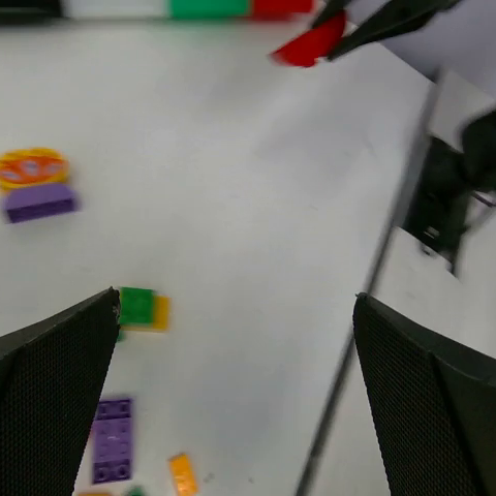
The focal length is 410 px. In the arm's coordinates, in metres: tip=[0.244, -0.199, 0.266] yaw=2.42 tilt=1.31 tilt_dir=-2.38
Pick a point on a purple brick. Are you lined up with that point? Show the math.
Purple brick: pixel (35, 202)
Spot straight below the gripper: (149, 375)
Offset right in the picture ≈ -0.122 m
Offset up in the picture ≈ 0.139 m
Picture right, in the arm's axes = (cos(yaw), sin(yaw)) = (cos(2.42), sin(2.42)) = (-0.751, 0.661)
Picture up, in the arm's axes = (-sin(yaw), cos(yaw)) = (-0.661, -0.751)
Move = offset right × picture right + offset up × picture up = -0.122 × (-0.751, 0.661) + 0.139 × (-0.661, -0.751) = (0.000, -0.185) m
Target = tip + move = (0.244, -0.199) + (0.000, -0.185) = (0.244, -0.384) m
Length of the move = √(0.000² + (-0.185)²) = 0.185 m
Lined up (within 0.02 m)? 0.185 ≥ 0.02, so no
